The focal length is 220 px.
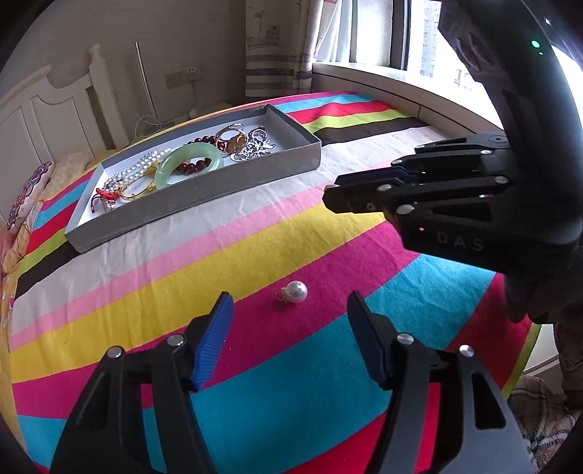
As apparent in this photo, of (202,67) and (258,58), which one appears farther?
(202,67)

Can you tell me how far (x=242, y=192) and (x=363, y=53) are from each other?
0.861m

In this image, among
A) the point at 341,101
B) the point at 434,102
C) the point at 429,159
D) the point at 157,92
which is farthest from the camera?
the point at 157,92

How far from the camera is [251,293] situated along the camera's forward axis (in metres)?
0.145

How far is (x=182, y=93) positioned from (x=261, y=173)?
1.039 metres

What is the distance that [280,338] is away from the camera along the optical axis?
4.93 inches

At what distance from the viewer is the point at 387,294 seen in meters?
0.140

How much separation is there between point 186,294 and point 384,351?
0.434 ft

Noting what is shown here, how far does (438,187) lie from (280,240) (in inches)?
4.68

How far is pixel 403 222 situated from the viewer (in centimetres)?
8.5

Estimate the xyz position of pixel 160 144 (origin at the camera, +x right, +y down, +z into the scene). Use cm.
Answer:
(-20.3, -14.8, 28.3)

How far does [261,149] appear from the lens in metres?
0.247

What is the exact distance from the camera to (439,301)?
0.133 meters

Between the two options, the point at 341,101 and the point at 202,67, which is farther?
the point at 202,67

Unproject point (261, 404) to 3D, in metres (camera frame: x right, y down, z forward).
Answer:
(-0.016, 0.091, 0.099)

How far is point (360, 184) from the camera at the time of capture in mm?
128

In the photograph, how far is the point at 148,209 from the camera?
179mm

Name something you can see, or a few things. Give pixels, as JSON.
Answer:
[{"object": "window", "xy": [383, 32]}]
